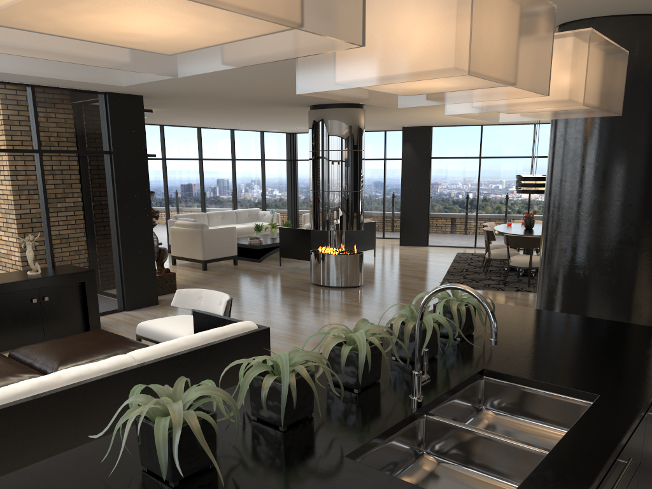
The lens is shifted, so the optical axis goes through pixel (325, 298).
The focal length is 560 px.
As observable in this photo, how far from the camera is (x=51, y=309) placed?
602cm

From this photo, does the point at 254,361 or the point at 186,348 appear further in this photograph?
the point at 186,348

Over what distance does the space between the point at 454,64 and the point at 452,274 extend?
862 cm

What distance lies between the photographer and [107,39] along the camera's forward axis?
106 centimetres

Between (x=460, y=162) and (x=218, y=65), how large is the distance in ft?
40.1

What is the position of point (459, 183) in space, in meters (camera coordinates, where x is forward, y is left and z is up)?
(12.82, -3.04, 2.62)

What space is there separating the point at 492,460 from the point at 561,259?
255 cm

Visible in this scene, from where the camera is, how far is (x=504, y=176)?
41.0 ft

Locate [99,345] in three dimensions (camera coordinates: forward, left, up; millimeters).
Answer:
(4420, 1785, -370)

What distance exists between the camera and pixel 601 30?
350 cm

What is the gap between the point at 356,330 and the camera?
6.74 feet

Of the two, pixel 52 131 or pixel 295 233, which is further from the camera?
pixel 295 233

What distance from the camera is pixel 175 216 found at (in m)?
12.2

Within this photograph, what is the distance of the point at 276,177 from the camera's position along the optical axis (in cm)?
1481

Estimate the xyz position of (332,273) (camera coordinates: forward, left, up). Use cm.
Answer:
(871, -9, 39)

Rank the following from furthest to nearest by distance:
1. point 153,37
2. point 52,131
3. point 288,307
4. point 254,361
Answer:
point 288,307
point 52,131
point 254,361
point 153,37

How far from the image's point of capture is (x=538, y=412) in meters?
2.08

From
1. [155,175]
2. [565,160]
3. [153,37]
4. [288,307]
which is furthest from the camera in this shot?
[155,175]

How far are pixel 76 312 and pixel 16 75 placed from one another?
2.48m

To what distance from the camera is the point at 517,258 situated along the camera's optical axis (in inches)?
350

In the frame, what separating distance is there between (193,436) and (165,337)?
3.74 metres

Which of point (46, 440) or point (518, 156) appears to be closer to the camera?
point (46, 440)

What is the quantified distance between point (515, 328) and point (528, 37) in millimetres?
1518
